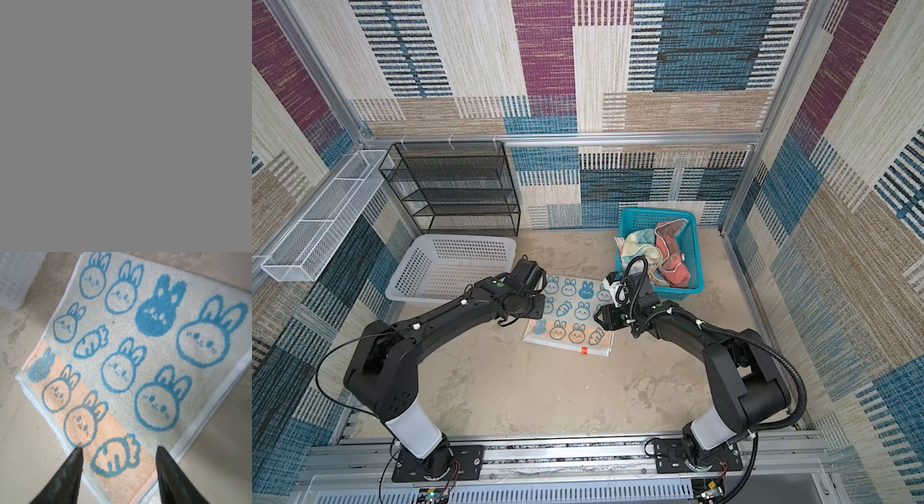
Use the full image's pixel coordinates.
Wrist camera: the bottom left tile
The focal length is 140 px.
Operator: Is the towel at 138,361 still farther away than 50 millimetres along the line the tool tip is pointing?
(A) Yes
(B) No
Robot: (A)
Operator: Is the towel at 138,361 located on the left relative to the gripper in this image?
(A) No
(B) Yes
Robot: (A)
